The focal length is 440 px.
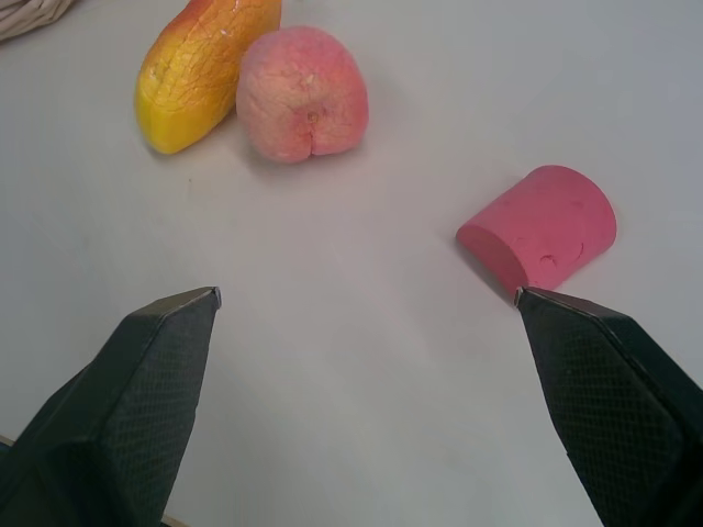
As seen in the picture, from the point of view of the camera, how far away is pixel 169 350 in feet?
0.241

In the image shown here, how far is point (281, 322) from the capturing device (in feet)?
0.684

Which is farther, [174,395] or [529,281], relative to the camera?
[529,281]

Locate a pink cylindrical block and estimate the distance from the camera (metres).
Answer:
[539,225], 0.178 metres

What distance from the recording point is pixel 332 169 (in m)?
0.239

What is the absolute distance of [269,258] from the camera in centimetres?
22.3

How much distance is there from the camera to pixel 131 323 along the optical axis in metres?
0.072

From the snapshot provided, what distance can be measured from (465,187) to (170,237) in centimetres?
16.0

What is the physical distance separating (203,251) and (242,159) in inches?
2.32

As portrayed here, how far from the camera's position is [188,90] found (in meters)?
0.220

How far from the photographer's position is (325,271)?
21.7 centimetres

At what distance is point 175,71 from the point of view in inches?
8.51

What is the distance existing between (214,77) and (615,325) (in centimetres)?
21.8

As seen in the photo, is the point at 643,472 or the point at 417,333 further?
the point at 417,333

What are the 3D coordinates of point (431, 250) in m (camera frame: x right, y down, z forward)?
(0.044, -0.006, 0.216)

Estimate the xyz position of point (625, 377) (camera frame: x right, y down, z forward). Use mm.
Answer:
(43, 17, 64)

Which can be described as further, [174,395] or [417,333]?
[417,333]

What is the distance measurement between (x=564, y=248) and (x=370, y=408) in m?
0.106
